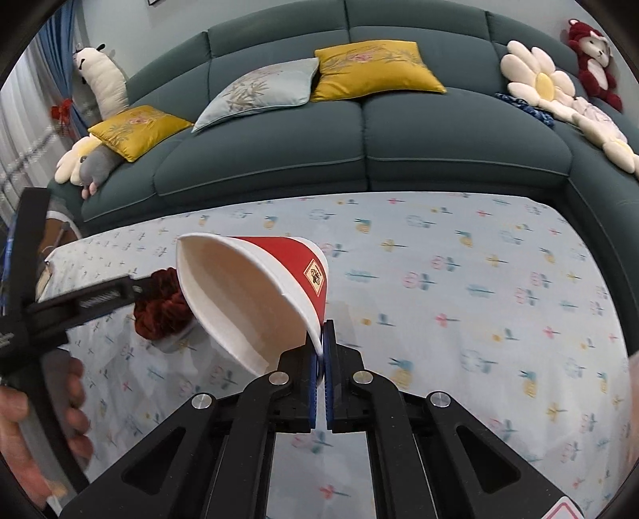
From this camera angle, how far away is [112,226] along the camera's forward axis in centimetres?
80.9

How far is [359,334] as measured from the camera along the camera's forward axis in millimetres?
165

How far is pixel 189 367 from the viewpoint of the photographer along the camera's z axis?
167mm

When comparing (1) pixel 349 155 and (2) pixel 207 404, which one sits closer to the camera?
(2) pixel 207 404

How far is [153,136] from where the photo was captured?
808 millimetres

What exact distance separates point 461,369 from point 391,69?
82.4 centimetres

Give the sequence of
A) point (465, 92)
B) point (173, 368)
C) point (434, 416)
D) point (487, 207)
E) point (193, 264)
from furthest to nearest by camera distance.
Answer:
point (465, 92), point (487, 207), point (173, 368), point (193, 264), point (434, 416)

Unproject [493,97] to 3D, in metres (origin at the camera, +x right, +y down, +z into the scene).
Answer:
(0.696, -0.691, 0.630)

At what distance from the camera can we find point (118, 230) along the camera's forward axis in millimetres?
336

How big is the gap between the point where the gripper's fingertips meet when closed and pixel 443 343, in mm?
84

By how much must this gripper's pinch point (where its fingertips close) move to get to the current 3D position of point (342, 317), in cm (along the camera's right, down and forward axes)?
(1.4, -0.2, 4.6)

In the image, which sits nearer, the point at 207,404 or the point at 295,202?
the point at 207,404

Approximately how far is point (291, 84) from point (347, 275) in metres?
0.74

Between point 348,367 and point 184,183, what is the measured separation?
0.79m

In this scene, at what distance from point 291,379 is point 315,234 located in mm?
170

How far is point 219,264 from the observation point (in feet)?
0.38

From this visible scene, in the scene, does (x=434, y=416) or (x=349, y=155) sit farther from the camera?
(x=349, y=155)

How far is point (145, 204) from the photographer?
73.2 cm

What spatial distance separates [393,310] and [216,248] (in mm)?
125

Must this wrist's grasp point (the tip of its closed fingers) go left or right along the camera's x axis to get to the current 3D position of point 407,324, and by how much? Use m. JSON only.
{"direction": "right", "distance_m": 0.058}

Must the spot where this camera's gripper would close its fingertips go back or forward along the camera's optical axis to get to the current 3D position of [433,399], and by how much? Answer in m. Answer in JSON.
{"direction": "back", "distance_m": 0.065}

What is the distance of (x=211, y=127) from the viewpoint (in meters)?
0.70

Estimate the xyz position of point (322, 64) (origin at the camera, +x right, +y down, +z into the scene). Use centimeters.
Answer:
(0.3, -80.6, 73.0)

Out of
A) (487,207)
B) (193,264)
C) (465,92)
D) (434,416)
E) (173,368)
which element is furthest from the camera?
(465,92)

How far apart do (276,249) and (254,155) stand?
59.6 cm

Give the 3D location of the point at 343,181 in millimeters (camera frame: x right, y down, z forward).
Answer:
(61, -236, 645)

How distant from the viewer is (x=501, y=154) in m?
0.48
